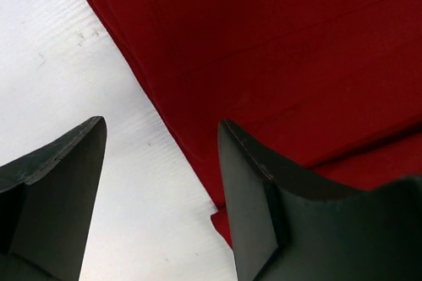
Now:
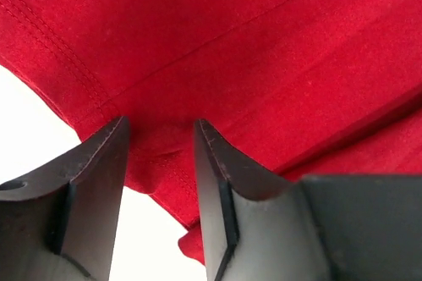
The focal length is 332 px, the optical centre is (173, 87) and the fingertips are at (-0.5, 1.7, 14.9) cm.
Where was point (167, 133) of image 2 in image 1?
[228, 109]
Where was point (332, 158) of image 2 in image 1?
[357, 159]
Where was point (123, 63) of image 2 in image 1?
[207, 45]
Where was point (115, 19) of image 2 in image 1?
[209, 8]
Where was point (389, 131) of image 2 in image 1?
[408, 141]
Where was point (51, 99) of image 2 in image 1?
[140, 62]
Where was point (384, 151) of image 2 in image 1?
[404, 157]
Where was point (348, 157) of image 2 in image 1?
[371, 158]
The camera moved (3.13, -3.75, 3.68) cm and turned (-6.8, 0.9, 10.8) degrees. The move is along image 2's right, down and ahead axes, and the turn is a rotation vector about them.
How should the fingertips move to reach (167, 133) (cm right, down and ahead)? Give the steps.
In image 1: (228, 109)
Lens distortion: small
Corrected for the turn = (228, 109) rotated by (6.8, -0.9, -10.8) degrees = (222, 60)
Parallax in y = 60 - 133 = -73 px
Pixels from centre = 60 - 87 = -27 px
Depth = (focal length · move down - pixels from centre · move ahead) / parallax = (332 · (-3.75) - (-27) · 3.68) / (-73) = (-1245 - (-99.36)) / (-73) = -1145.64 / (-73) = 15.7 cm
Right of the camera = (x - centre x) · depth / focal length = (167 - 173) · 15.7 / 332 = -0.3 cm
Down from the camera = (y - centre y) · depth / focal length = (133 - 87) · 15.7 / 332 = 2.2 cm
Offset = (right, down, depth) - fingertips = (-0.3, 2.2, 15.7) - (-0.5, 1.7, 14.9) = (0.2, 0.5, 0.8) cm
Between the fingers? yes
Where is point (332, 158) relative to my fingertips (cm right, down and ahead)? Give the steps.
In image 1: (357, 159)
Lens distortion: small
Corrected for the turn = (357, 159) rotated by (6.8, -0.9, -10.8) degrees = (354, 84)
Parallax in y = 84 - 158 = -74 px
Pixels from centre = 84 - 87 = -3 px
Depth = (focal length · move down - pixels from centre · move ahead) / parallax = (332 · (-3.75) - (-3) · 3.68) / (-74) = (-1245 - (-11.04)) / (-74) = -1233.96 / (-74) = 16.7 cm
Right of the camera ≈ 8.1 cm
Down from the camera ≈ 3.6 cm
Offset = (right, down, depth) - fingertips = (8.1, 3.6, 16.7) - (-0.5, 1.7, 14.9) = (8.6, 1.9, 1.8) cm
Between the fingers? no
